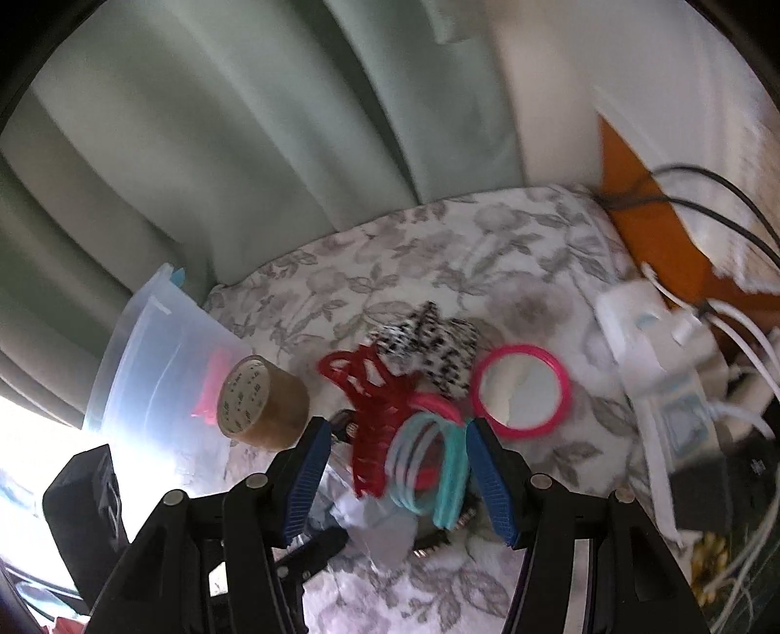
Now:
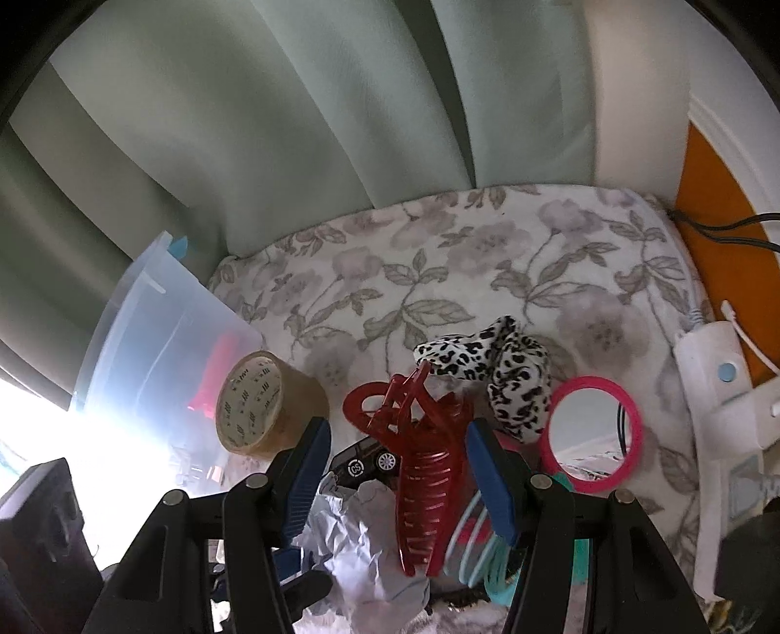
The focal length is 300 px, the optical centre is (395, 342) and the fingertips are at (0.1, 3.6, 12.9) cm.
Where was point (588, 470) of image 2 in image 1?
[519, 422]
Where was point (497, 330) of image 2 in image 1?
[420, 312]
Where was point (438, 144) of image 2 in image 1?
[382, 172]
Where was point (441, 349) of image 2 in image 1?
[383, 333]
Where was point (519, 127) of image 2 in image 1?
[448, 148]
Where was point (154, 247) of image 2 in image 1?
[158, 276]
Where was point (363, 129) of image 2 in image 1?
[320, 167]
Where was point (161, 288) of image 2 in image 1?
[167, 310]
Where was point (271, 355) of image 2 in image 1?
[260, 357]
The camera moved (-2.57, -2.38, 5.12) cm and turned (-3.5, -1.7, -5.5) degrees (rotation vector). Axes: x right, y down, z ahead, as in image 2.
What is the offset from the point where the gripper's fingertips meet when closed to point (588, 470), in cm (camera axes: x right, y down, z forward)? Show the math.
Same point in image 1: (519, 422)
Lens distortion: too large to triangulate
Depth by eye ≈ 13.7 cm
Right of the camera ≈ 11.4 cm
Down from the camera ≈ 7.5 cm
From the fingertips = (right, down, depth) - fingertips = (11.4, 7.5, 13.7) - (0.1, 3.6, 12.9) = (11.3, 3.9, 0.8) cm
Is that point where the fingertips would close? no
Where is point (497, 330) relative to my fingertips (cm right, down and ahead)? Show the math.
Same point in image 1: (420, 312)
Lens distortion: too large to triangulate
Depth by eye ≈ 14.3 cm
Right of the camera ≈ 5.1 cm
Down from the camera ≈ -0.6 cm
From the fingertips = (right, down, depth) - fingertips = (5.1, -0.6, 14.3) - (0.1, 3.6, 12.9) = (5.0, -4.2, 1.4) cm
Is that point where the fingertips would close? no
